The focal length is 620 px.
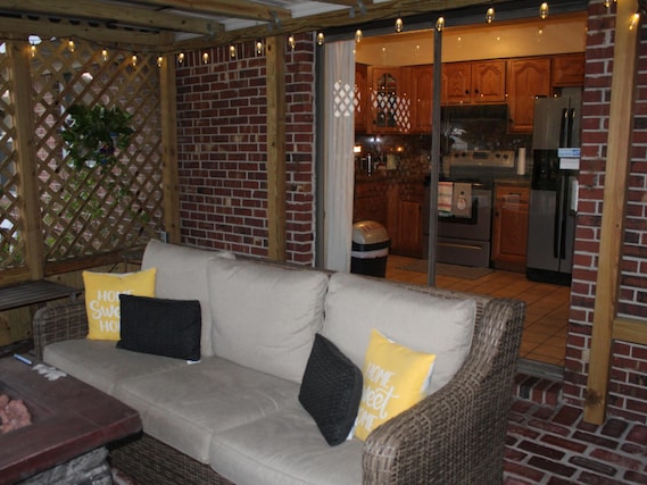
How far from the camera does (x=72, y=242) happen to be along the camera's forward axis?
4.46 m

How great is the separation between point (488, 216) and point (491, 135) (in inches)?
24.1

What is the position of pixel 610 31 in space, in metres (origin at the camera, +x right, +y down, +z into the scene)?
(1.32, -0.98, 2.91)

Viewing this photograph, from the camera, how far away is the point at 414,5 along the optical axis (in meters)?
3.47

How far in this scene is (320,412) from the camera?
2190mm

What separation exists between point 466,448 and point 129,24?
3.64 m

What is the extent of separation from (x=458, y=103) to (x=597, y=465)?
2.64 meters

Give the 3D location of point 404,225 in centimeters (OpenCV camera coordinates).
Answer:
(63, -13, 487)

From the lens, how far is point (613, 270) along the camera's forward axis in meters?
2.89

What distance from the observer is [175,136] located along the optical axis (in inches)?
196

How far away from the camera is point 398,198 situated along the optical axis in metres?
4.85

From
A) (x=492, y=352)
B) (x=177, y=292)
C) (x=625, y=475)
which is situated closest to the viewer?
(x=492, y=352)

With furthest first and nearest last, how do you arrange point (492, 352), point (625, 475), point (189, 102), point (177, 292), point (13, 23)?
point (189, 102) → point (13, 23) → point (177, 292) → point (625, 475) → point (492, 352)

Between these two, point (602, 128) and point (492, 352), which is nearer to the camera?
point (492, 352)

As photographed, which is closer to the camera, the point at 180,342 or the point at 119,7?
the point at 180,342

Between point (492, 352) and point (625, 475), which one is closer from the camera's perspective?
point (492, 352)

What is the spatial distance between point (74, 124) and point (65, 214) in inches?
27.5

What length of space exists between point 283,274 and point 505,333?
1015 millimetres

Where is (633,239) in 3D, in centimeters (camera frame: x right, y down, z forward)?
(145, -2, 296)

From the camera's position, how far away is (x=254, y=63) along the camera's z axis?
14.3 ft

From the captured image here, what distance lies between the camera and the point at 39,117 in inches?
163

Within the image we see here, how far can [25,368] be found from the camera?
257cm

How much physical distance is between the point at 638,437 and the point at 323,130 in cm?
260
